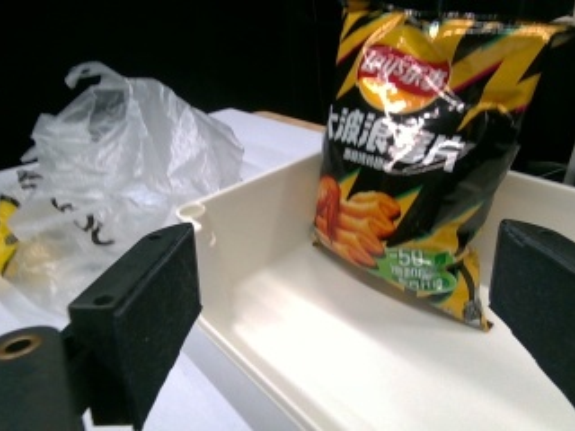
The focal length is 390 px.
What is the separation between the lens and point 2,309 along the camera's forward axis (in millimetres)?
315

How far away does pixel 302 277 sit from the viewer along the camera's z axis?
0.314 meters

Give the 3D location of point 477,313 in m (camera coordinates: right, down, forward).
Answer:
(0.125, 0.065, 0.249)

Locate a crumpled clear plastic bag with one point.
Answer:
[101,171]

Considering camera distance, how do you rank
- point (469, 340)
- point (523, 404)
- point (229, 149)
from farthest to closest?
point (229, 149), point (469, 340), point (523, 404)

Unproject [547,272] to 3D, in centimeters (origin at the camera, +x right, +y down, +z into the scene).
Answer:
(5.2, 1.1, 7.5)

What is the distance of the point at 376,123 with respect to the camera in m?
0.248

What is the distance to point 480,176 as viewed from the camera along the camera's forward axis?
0.225 metres

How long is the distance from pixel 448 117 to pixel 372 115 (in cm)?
4.7

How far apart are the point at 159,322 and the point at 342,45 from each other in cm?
25.5

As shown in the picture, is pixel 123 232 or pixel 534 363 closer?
pixel 534 363

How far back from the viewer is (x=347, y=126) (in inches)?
10.34

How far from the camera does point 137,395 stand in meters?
0.069

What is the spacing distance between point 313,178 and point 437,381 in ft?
0.585

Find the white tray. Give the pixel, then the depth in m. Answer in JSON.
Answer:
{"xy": [291, 331], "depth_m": 0.267}

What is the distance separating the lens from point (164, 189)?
1.008 feet

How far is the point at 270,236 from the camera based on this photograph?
31.5cm

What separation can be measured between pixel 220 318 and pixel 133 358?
20.7 cm

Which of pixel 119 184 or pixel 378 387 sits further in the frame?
pixel 119 184
